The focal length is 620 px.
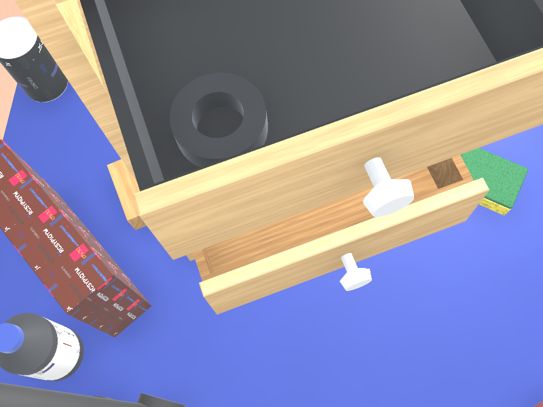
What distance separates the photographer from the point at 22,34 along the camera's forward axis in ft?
2.649

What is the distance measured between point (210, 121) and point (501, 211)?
1.758 ft

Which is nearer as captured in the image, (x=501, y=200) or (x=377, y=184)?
(x=377, y=184)

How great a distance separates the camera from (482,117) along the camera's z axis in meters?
0.338

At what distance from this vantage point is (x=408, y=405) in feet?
2.427

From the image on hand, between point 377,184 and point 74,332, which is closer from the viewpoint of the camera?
point 377,184

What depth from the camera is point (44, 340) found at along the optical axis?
0.677 meters

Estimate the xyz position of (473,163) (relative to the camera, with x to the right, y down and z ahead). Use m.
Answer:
(0.266, -0.052, 0.809)

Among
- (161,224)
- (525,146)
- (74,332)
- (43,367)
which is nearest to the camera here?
(161,224)

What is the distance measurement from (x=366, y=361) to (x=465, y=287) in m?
0.160

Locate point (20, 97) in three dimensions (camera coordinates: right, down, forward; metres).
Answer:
(-0.374, -0.158, 0.917)

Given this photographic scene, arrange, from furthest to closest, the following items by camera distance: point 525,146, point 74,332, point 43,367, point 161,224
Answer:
point 525,146, point 74,332, point 43,367, point 161,224

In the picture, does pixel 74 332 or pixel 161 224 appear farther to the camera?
pixel 74 332

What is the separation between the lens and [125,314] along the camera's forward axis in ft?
2.465

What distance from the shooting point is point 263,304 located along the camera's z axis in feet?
2.595

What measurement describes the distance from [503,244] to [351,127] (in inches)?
22.54

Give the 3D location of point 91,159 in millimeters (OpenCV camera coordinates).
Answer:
(-256, -62, 875)

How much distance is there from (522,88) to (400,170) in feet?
0.271

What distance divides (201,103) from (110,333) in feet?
1.518

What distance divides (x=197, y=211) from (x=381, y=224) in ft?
0.740

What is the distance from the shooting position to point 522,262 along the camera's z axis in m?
0.793

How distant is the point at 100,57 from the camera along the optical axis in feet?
1.120

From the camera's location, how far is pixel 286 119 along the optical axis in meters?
0.395
